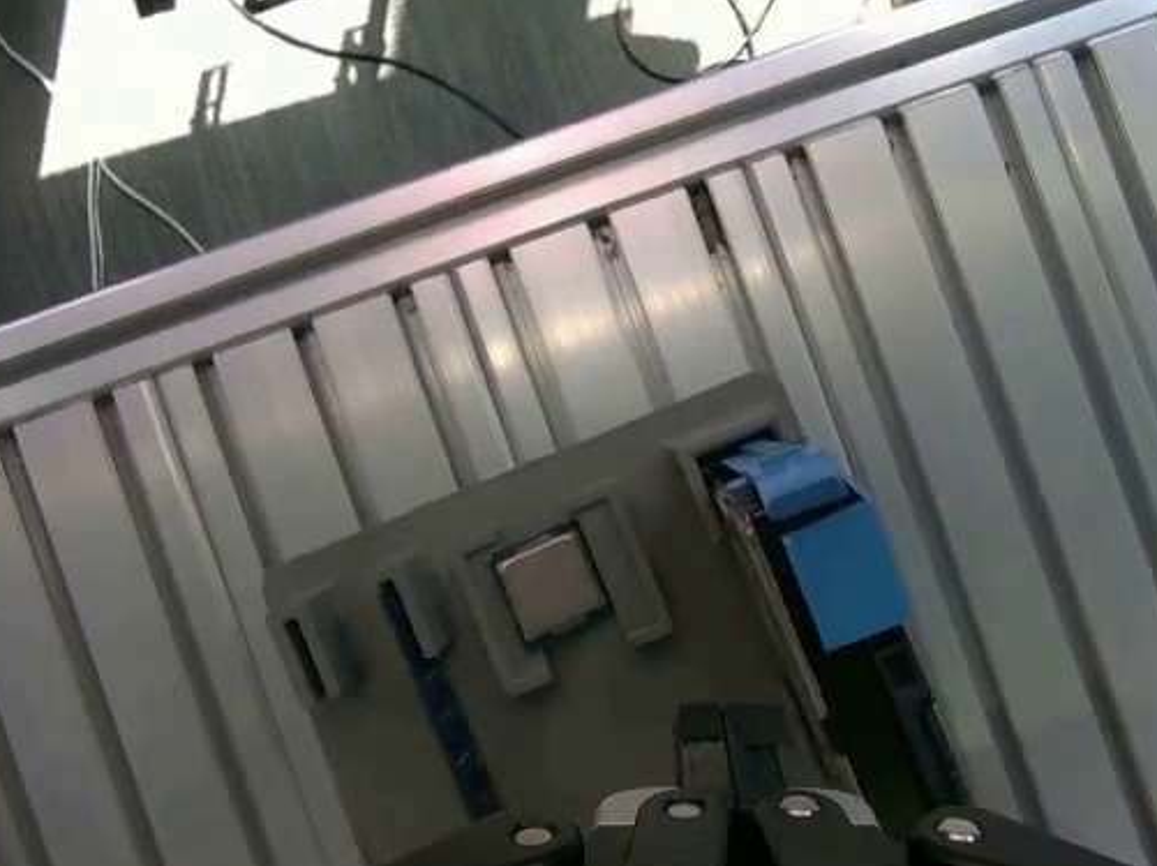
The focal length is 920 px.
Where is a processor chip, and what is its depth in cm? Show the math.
Location: (546, 585)
Edge pixels: (533, 541), (569, 628)
Size in pixels = √((569 − 533)² + (628 − 541)²) = 94 px
True size ≈ 3.4 cm
Depth = focal length × true size / size in pixels = 920 × 3.4 / 94 = 33.3 cm
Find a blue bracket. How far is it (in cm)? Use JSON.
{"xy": [834, 553], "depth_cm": 18.8}
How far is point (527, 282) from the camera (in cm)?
34.8
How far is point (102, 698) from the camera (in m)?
0.343
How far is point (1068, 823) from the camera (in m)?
0.347
